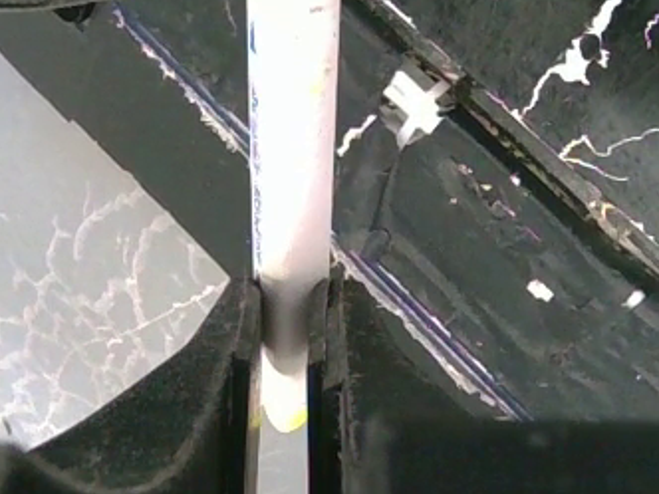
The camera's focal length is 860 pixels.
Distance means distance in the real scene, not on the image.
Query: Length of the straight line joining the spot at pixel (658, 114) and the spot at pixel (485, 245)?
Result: about 7.0 cm
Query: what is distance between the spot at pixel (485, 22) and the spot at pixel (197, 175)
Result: about 13.3 cm
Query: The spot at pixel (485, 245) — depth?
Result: about 27.2 cm
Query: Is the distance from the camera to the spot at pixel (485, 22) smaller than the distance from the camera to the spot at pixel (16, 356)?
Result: yep
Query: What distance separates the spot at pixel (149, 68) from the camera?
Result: about 31.9 cm
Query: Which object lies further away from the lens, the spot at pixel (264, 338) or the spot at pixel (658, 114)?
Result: the spot at pixel (658, 114)
